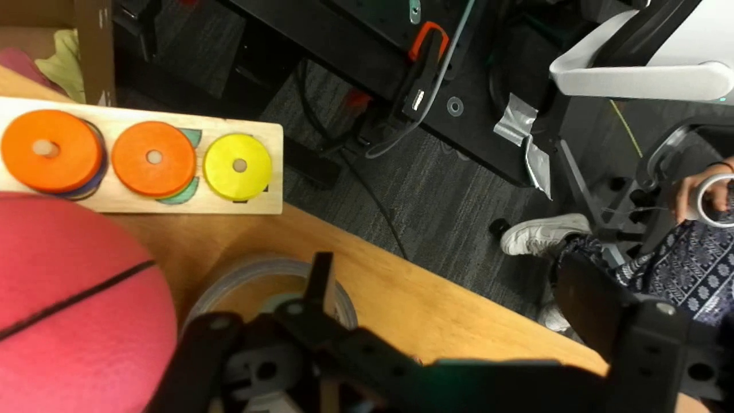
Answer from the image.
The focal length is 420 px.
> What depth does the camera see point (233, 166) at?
9.0 inches
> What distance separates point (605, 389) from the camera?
3.0 inches
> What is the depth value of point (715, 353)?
4.3 inches
